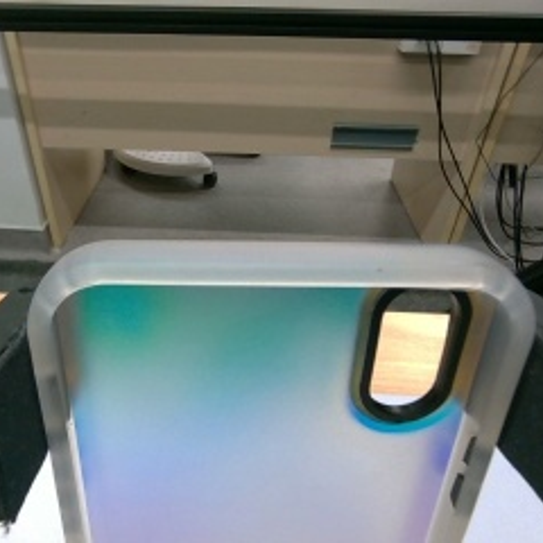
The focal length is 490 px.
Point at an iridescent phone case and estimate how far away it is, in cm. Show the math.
Location: (200, 340)
Endpoints: (41, 392), (512, 392)
Size in the image = 512 − 41 = 471 px
True size ≈ 7.1 cm
Distance from the camera = focal length × true size / size in the image = 490 × 7.1 / 471 = 7.4 cm
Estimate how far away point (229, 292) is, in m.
0.066
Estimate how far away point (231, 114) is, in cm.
125.4
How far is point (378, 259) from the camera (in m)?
0.065
